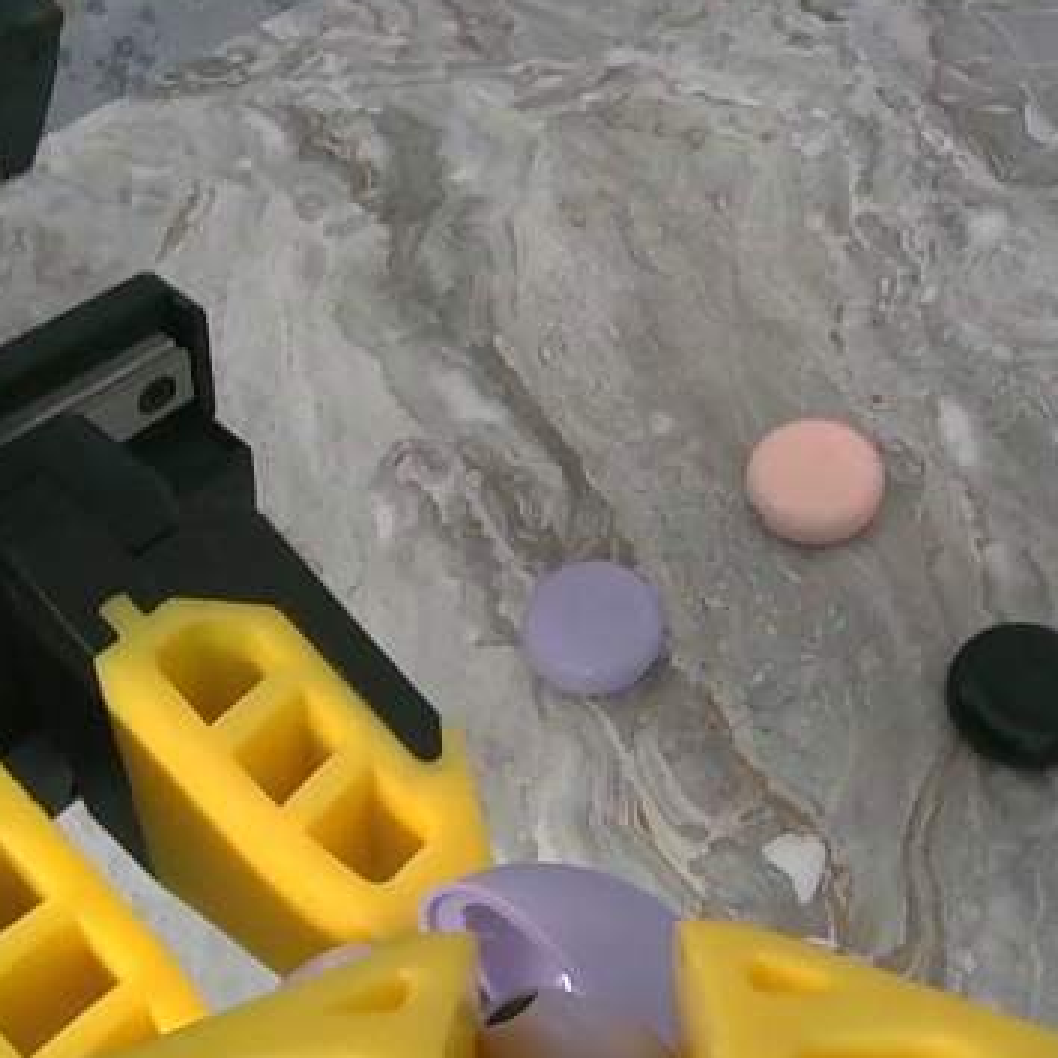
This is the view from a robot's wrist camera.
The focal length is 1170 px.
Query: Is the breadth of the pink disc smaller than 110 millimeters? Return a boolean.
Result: true
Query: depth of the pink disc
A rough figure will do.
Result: 424 millimeters
